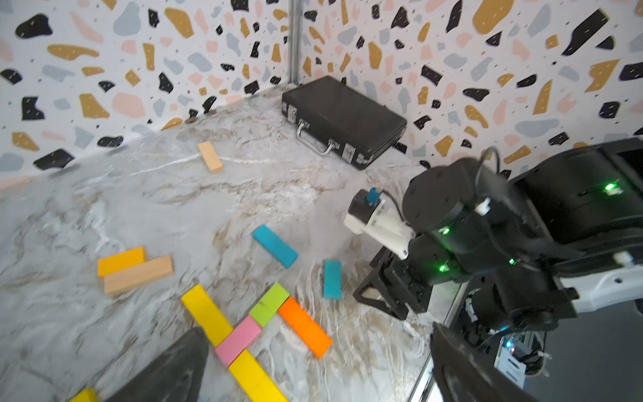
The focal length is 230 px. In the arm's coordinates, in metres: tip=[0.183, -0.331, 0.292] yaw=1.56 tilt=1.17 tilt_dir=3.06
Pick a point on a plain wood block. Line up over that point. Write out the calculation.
Plain wood block: pixel (155, 270)
Spot straight below the gripper: (286, 387)
Error right in the image ≈ -0.218 m
Error up in the image ≈ 0.137 m
Image right, in the arm's axes = (cos(yaw), sin(yaw)) = (cos(1.56), sin(1.56)) = (0.011, 1.000)
Image up, in the arm's axes = (-sin(yaw), cos(yaw)) = (-1.000, 0.011)
Move = error right × image right + error up × image up = -0.218 × (0.011, 1.000) + 0.137 × (-1.000, 0.011) = (-0.139, -0.216) m
Target = tip + move = (0.183, -0.331) + (-0.139, -0.216) = (0.044, -0.547) m
Length of the move = √((-0.139)² + (-0.216)²) = 0.257 m
Lined up to begin with (within 0.02 m)? 0.257 ≥ 0.02, so no
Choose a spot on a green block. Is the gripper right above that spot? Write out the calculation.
Green block: pixel (278, 295)
Spot straight below the gripper: (286, 387)
Error right in the image ≈ -0.023 m
Error up in the image ≈ 0.109 m
Image right, in the arm's axes = (cos(yaw), sin(yaw)) = (cos(1.56), sin(1.56)) = (0.011, 1.000)
Image up, in the arm's axes = (-sin(yaw), cos(yaw)) = (-1.000, 0.011)
Move = error right × image right + error up × image up = -0.023 × (0.011, 1.000) + 0.109 × (-1.000, 0.011) = (-0.109, -0.022) m
Target = tip + move = (0.183, -0.331) + (-0.109, -0.022) = (0.074, -0.353) m
Length of the move = √((-0.109)² + (-0.022)²) = 0.111 m
Lined up (within 0.02 m)? 0.111 ≥ 0.02, so no
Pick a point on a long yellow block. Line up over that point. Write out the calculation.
Long yellow block: pixel (117, 263)
Spot straight below the gripper: (286, 387)
Error right in the image ≈ -0.278 m
Error up in the image ≈ 0.143 m
Image right, in the arm's axes = (cos(yaw), sin(yaw)) = (cos(1.56), sin(1.56)) = (0.011, 1.000)
Image up, in the arm's axes = (-sin(yaw), cos(yaw)) = (-1.000, 0.011)
Move = error right × image right + error up × image up = -0.278 × (0.011, 1.000) + 0.143 × (-1.000, 0.011) = (-0.146, -0.276) m
Target = tip + move = (0.183, -0.331) + (-0.146, -0.276) = (0.037, -0.607) m
Length of the move = √((-0.146)² + (-0.276)²) = 0.312 m
Lined up to begin with (within 0.02 m)? 0.312 ≥ 0.02, so no
